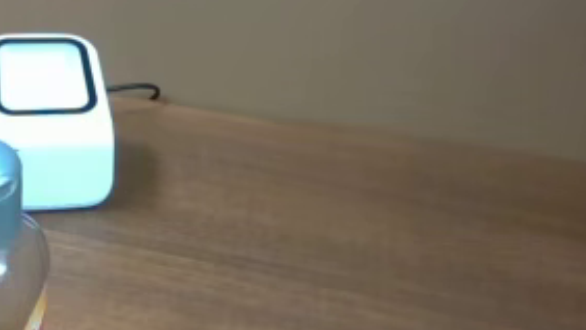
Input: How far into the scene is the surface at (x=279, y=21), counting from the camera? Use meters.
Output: 0.599m
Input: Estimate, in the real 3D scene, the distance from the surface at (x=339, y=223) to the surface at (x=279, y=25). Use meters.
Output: 0.200m
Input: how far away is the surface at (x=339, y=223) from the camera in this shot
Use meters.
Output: 0.494m
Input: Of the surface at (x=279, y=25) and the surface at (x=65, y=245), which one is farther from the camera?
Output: The surface at (x=279, y=25)
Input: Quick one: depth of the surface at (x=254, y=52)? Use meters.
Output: 0.614m
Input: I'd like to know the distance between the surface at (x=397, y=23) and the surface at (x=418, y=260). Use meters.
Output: 0.223m
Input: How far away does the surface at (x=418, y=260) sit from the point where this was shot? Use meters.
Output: 0.473m
